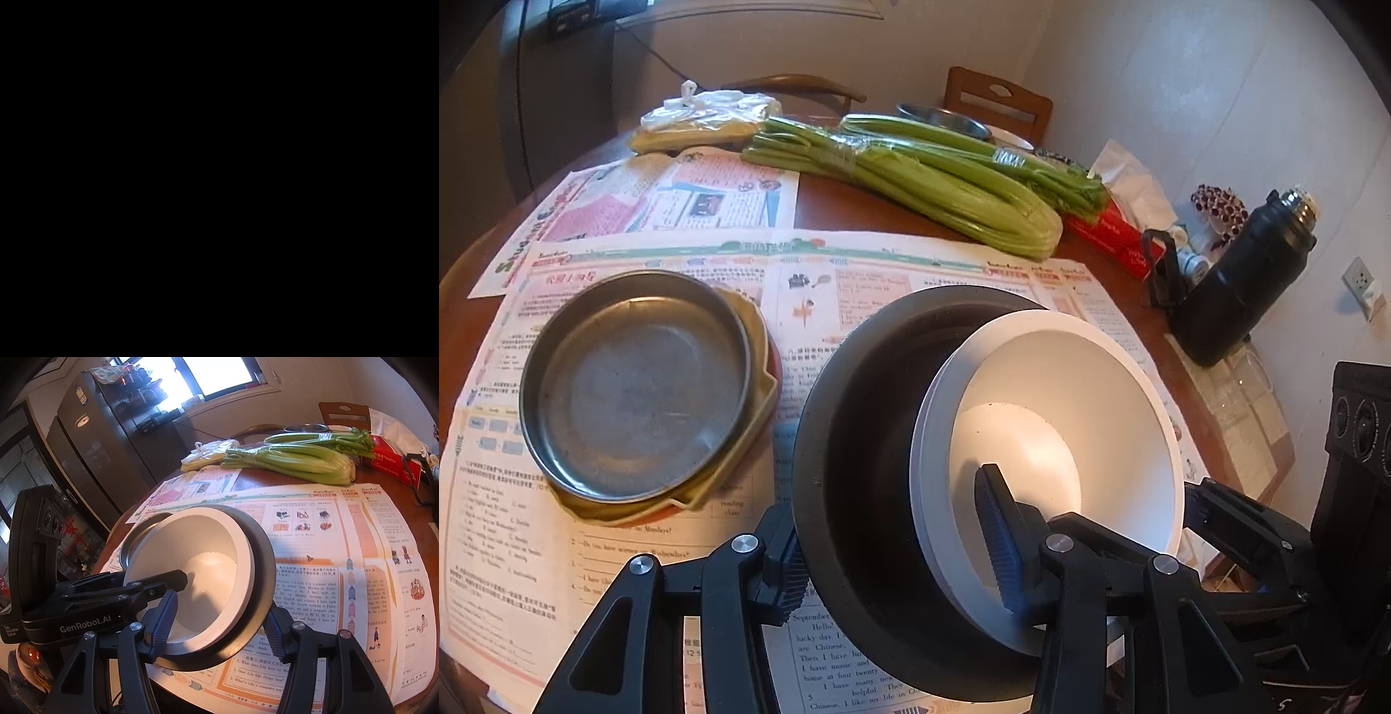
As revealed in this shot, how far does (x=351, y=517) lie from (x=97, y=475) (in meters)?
1.443

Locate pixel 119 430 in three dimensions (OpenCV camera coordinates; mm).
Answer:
(-584, -706, 690)

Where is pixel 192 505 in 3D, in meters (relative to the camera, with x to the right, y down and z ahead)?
(-0.062, -0.106, 0.403)

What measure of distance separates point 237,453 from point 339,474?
0.302 meters

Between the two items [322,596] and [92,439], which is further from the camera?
[92,439]

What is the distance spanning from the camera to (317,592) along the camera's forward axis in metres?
0.161

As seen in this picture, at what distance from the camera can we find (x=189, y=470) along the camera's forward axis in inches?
23.20

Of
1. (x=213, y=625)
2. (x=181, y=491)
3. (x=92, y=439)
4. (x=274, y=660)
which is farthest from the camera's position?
(x=92, y=439)

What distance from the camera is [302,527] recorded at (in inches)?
9.04

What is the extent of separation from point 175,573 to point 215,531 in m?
0.050

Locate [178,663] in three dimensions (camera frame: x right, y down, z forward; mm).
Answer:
(-24, 71, 85)

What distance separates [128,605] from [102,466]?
1.254 metres

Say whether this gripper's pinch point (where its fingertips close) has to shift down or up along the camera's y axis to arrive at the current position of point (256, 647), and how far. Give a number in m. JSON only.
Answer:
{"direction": "down", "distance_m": 0.066}

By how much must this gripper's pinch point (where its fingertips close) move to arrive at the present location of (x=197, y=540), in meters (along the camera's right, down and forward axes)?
(-0.019, -0.044, 0.020)

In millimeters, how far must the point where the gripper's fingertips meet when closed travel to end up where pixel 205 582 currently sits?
22

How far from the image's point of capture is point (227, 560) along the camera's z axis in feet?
0.469

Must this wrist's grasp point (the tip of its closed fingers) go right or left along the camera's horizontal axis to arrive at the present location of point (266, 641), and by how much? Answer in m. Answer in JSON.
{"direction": "right", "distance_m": 0.050}

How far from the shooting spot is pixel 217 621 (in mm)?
83

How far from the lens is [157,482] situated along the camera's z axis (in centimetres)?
101.3

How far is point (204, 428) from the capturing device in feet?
3.786

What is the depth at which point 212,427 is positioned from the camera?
1136 mm

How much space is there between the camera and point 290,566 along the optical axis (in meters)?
0.197

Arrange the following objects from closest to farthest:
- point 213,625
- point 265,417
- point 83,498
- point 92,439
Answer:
point 213,625 < point 92,439 < point 265,417 < point 83,498

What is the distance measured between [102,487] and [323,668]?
1.506 meters

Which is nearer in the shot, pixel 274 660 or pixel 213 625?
pixel 213 625

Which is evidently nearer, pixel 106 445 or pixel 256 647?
pixel 256 647

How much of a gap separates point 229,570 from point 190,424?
4.902ft
